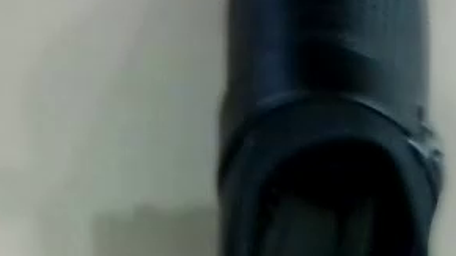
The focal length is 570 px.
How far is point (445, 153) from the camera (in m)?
0.26
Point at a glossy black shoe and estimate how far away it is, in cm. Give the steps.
Position in the image: (313, 41)
Edges: (221, 122), (430, 132)
Apparent size = √((430 - 221)² + (132 - 122)²) = 209 px
Physical size ≈ 7.0 cm
Distance = focal length × physical size / apparent size = 570 × 7.0 / 209 = 19.1 cm
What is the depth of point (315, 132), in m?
0.16
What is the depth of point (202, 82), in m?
0.25
